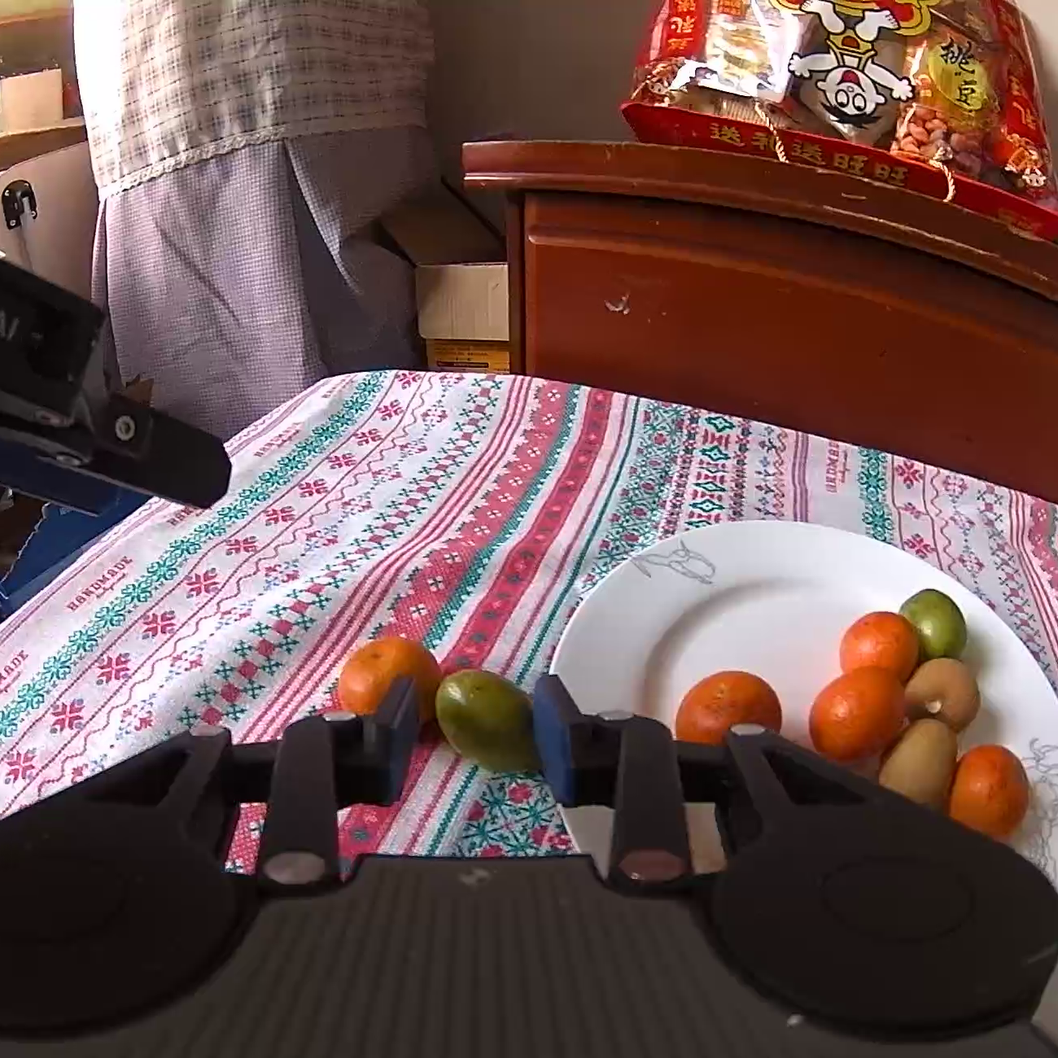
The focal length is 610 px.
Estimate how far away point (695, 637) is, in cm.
20.3
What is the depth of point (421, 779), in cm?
17.4
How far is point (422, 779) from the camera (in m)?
0.174
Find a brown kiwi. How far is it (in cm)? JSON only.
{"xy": [917, 769], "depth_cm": 13.3}
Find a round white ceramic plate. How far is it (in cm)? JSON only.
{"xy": [758, 596], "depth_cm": 21.8}
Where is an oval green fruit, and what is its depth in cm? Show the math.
Pixel: (483, 714)
Endpoints: (485, 671), (488, 767)
Span in pixels = sqrt((488 - 485)^2 + (767 - 671)^2) = 96 px
Physical span: about 2.8 cm
Depth = focal length * physical span / span in pixels = 610 * 2.8 / 96 = 17.8 cm
